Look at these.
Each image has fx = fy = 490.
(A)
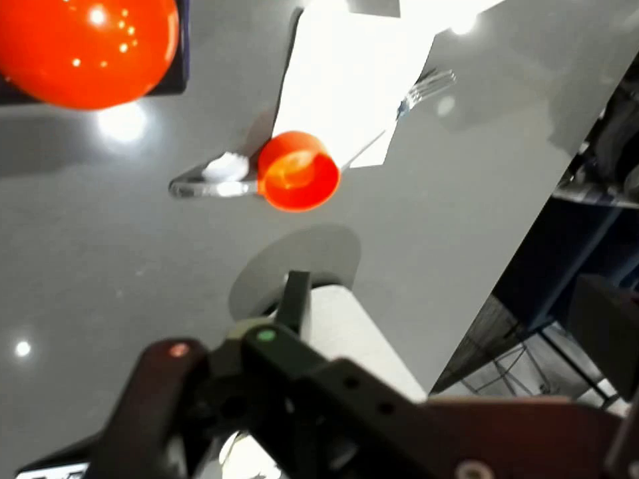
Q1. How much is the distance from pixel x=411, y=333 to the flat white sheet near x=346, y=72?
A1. 63.2 cm

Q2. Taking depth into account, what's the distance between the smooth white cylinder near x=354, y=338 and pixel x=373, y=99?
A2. 29.2 cm

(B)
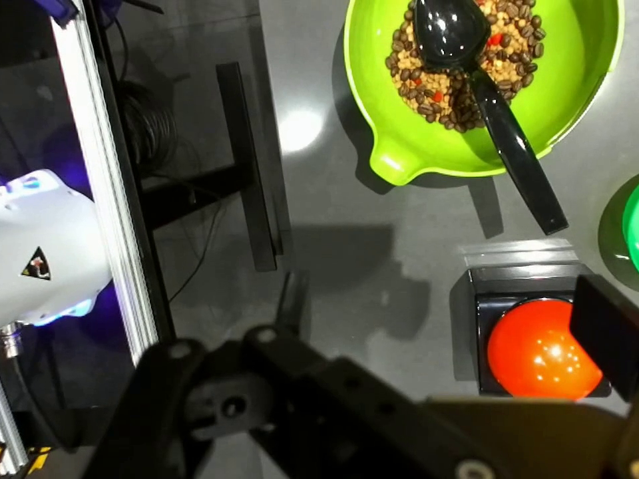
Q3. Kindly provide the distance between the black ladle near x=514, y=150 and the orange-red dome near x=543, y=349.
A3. 14.9 cm

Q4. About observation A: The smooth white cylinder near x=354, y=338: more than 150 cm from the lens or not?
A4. no

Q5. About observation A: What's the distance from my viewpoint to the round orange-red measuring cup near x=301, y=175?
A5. 46.8 cm

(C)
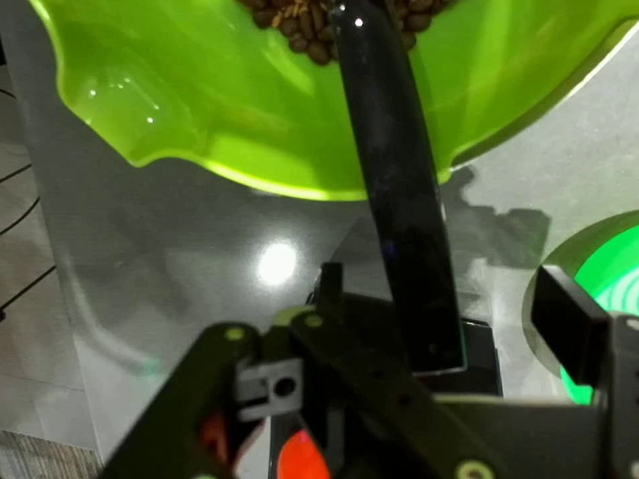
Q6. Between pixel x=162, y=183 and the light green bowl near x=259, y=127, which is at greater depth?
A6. pixel x=162, y=183

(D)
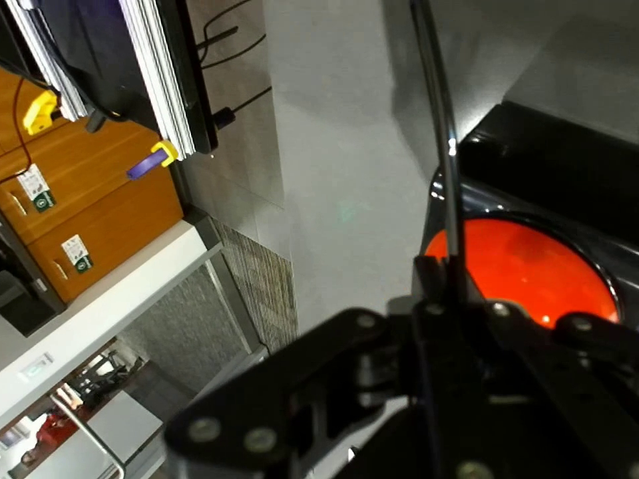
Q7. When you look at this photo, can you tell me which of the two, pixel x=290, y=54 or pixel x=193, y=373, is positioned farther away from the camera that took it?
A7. pixel x=193, y=373

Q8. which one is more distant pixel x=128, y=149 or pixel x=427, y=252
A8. pixel x=128, y=149

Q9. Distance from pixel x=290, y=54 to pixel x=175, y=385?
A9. 482.5 cm

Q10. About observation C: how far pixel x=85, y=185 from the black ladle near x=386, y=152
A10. 21.9 cm

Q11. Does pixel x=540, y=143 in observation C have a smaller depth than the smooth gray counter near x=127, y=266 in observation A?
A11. yes

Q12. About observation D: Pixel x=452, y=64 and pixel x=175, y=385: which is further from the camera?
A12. pixel x=175, y=385

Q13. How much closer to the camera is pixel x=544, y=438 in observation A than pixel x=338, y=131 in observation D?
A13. 26.5 cm

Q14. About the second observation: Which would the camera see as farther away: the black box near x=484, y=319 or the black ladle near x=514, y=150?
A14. the black box

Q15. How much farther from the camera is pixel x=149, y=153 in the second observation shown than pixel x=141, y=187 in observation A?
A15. 37.2 cm

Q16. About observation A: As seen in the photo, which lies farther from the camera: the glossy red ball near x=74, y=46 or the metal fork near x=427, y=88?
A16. the metal fork

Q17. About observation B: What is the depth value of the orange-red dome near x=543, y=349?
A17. 35.4 cm

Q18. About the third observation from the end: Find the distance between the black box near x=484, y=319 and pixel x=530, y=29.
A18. 23.9 cm

